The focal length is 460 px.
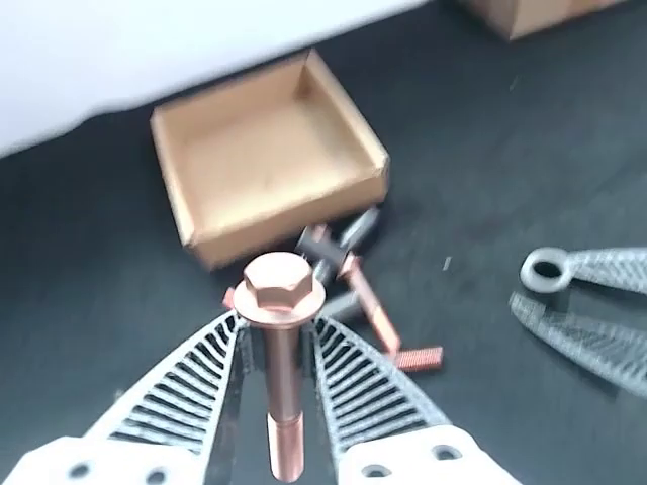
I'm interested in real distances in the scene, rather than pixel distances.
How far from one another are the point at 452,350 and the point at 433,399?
33 mm

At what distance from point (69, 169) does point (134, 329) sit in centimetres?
19.4

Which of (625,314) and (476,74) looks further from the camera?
(476,74)

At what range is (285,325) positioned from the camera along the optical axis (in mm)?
111

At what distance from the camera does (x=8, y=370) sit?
32.5 centimetres

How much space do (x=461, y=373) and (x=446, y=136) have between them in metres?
0.195

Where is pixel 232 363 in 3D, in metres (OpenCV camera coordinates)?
(-0.021, 0.028, 0.105)

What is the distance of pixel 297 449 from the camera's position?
151 mm

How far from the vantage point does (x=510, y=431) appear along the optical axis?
257 mm

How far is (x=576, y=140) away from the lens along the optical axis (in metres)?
0.355

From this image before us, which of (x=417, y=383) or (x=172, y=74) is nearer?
(x=417, y=383)

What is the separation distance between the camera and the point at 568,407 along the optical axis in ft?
0.849

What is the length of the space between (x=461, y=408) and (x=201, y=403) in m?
0.215

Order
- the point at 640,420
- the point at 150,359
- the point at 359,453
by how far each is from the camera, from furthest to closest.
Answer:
the point at 150,359 → the point at 640,420 → the point at 359,453

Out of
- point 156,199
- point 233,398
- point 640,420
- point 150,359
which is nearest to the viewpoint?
point 233,398

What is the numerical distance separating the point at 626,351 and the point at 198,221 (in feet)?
0.971

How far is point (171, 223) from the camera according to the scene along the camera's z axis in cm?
37.4

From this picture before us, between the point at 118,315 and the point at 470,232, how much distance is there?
0.263 meters

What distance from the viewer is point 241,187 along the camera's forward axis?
0.382m

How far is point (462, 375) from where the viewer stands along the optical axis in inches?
10.90

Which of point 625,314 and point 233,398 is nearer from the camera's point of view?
point 233,398

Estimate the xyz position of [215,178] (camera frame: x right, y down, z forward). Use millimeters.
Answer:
(-92, -54, 391)

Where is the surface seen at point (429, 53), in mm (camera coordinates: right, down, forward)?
(101, -178, 433)
